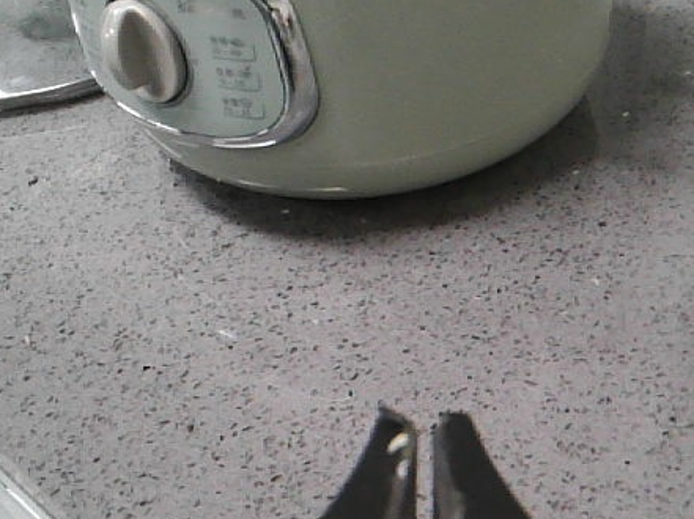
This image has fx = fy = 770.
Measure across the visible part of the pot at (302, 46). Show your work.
True size ≈ 21.5 cm
Edges: (82, 47), (603, 47)
Apparent size = 603 − 82 = 521 px
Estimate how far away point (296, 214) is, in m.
0.339
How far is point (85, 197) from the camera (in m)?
0.359
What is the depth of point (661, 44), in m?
0.422
